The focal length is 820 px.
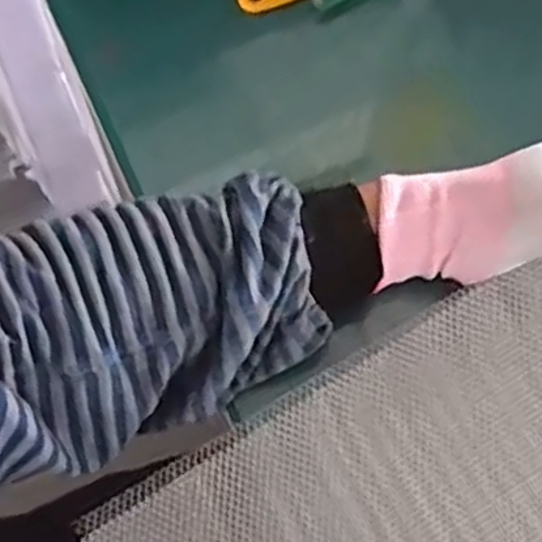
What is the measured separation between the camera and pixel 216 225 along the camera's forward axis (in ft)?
1.24

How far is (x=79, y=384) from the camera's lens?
1.175 feet

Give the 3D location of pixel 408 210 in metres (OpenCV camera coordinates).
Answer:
(0.065, -0.028, 0.384)

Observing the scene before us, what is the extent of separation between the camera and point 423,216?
383 millimetres

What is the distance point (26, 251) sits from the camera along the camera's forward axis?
1.149 feet

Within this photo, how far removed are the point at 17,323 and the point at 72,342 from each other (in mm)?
24

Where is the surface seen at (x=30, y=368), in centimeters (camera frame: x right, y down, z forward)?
(-10.0, 4.1, 34.8)

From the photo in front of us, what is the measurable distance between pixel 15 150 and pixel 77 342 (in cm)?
48.0

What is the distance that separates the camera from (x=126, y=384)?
37.0 cm

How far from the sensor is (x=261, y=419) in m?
0.41

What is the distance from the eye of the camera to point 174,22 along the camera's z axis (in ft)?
1.76

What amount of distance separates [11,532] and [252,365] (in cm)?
25.3

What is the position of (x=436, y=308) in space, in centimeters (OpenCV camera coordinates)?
(8.3, 1.9, 40.6)

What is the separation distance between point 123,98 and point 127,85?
0.01m

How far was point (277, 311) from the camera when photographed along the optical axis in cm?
37.3

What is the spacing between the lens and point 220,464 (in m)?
0.41

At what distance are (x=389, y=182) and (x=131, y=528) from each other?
0.694ft
